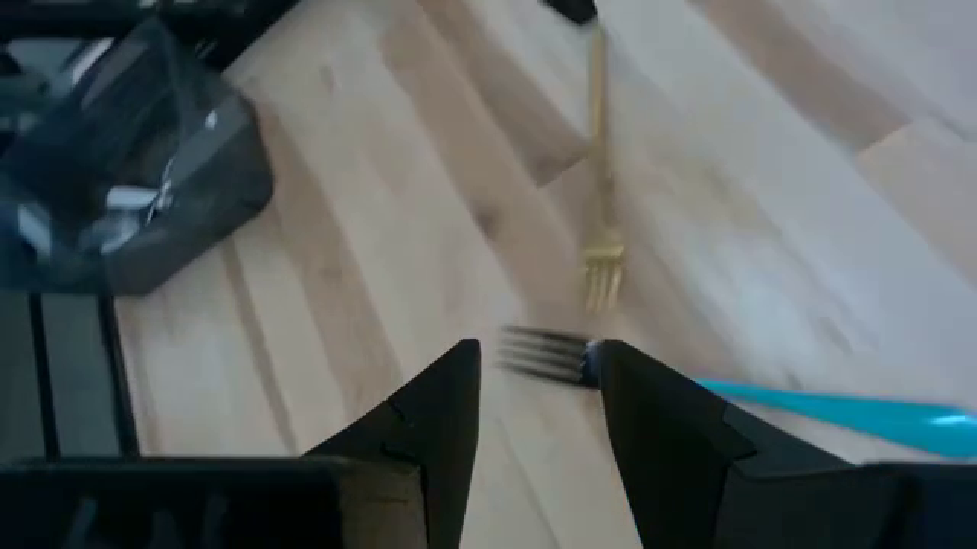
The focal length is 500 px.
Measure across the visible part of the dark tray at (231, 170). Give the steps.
Actual span ≈ 16.6 cm
Opposite edges: (55, 98), (179, 269)
Apparent span = √((179 - 55)² + (269 - 98)²) = 211 px
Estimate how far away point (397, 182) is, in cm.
34.1
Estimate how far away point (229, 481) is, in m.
0.035
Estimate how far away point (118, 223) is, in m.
0.408
